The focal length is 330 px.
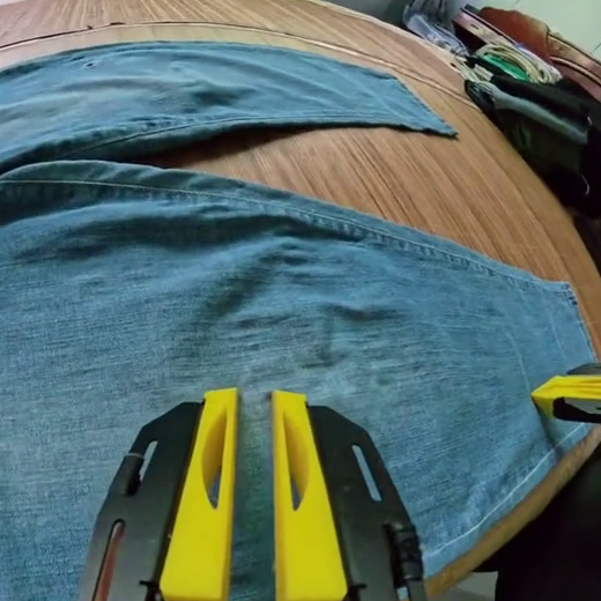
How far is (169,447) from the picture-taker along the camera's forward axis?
0.082 metres

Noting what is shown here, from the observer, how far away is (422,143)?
43.9 cm

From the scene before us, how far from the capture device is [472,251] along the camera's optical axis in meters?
0.319

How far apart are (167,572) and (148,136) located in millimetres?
270

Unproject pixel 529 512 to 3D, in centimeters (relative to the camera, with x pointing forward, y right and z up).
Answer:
(20.3, 20.7, -15.8)

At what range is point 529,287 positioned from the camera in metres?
0.346

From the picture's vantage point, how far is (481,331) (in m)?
0.262

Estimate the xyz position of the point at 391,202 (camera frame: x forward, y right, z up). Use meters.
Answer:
(0.311, 0.086, 0.095)

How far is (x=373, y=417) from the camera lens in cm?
18.0

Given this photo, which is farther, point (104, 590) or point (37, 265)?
point (37, 265)

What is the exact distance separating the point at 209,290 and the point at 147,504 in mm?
133

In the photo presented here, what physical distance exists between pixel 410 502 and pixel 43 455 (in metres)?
0.198

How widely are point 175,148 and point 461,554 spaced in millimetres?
356

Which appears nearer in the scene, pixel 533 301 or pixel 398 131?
pixel 533 301

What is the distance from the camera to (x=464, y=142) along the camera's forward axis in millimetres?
546

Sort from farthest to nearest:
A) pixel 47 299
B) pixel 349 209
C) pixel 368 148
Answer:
1. pixel 368 148
2. pixel 349 209
3. pixel 47 299

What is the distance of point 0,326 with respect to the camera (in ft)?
0.421

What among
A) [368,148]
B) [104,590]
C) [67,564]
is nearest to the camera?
[104,590]

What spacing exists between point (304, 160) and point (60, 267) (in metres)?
0.219

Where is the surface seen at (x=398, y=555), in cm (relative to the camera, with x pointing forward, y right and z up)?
(6.0, 2.6, -5.7)

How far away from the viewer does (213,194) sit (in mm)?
219

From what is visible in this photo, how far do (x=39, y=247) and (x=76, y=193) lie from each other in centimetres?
4.5

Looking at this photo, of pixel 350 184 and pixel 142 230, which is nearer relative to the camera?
pixel 142 230
